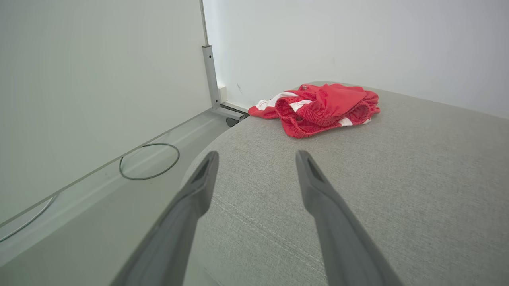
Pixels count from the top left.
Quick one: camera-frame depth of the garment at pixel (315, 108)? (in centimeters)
Roughly 28.4 centimeters
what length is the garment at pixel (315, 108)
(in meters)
Roughly 0.195 meters
